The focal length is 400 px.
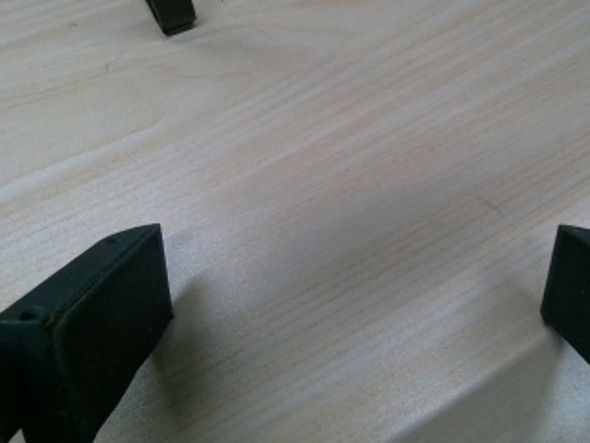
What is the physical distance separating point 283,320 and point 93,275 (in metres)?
0.046

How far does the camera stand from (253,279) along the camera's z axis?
0.103 meters

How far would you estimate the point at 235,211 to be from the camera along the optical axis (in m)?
0.112

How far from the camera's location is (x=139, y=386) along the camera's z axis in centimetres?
9.3

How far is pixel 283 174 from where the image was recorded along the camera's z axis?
11.6 centimetres

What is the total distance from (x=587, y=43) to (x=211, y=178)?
0.137 meters

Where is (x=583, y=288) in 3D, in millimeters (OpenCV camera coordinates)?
(53, 12, 70)

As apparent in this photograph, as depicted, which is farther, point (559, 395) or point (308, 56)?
point (308, 56)

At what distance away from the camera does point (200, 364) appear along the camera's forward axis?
0.311 ft

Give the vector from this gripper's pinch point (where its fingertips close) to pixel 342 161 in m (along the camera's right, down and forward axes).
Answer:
(-0.003, -0.025, 0.004)

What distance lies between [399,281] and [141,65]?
0.111 m

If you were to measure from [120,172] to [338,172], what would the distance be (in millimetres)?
63

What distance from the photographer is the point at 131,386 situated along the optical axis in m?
0.093

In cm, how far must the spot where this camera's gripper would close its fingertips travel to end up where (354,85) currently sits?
5.5

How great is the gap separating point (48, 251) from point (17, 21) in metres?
0.098

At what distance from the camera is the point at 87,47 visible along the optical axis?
144 mm

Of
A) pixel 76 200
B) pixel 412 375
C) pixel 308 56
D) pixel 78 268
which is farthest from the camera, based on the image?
pixel 308 56

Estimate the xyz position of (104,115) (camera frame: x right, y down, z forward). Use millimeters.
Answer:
(-60, -33, 130)

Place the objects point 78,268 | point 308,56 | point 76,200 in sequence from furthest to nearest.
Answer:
point 308,56, point 76,200, point 78,268

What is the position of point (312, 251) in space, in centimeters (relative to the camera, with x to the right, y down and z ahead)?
(0.5, 0.8, 10.5)

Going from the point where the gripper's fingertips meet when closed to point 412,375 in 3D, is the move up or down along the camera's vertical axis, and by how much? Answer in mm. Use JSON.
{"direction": "down", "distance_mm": 28}

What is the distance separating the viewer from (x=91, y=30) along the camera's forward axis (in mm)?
148

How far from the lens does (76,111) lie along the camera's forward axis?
0.431 ft

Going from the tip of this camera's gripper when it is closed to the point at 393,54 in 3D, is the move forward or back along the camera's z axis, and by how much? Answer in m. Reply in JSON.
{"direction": "forward", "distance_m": 0.022}

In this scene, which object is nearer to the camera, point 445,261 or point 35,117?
point 445,261

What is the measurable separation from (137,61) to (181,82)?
0.76 inches

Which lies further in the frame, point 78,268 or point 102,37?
point 102,37
